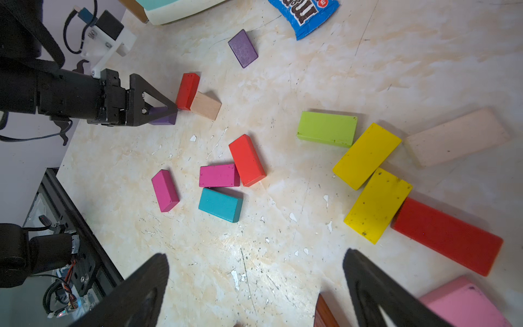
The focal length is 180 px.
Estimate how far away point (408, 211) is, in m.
0.16
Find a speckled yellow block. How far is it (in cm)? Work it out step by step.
Location: (377, 205)
Opposite edges: (359, 233), (395, 176)
Size in pixels = sqrt((395 - 359)^2 + (233 - 176)^2) = 67 px
Actual size ≈ 6.0 cm
Distance from the camera = focal length * actual size / size in pixels = 180 * 6.0 / 67 = 16.1 cm
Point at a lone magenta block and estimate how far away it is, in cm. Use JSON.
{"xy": [165, 190], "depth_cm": 29.7}
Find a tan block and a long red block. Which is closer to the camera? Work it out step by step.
Tan block: at (206, 105), depth ≈ 29.0 cm
Long red block: at (446, 235), depth ≈ 14.8 cm
Depths: 14.8 < 29.0
Closer to the camera: long red block
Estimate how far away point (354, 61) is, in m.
0.22
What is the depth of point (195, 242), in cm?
27.1
